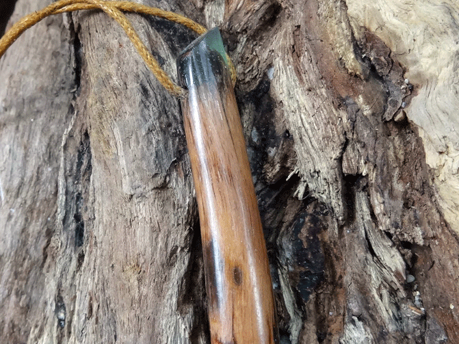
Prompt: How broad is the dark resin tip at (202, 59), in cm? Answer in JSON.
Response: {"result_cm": 0.7}

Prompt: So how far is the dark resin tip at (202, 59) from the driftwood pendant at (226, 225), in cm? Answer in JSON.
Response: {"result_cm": 2.8}

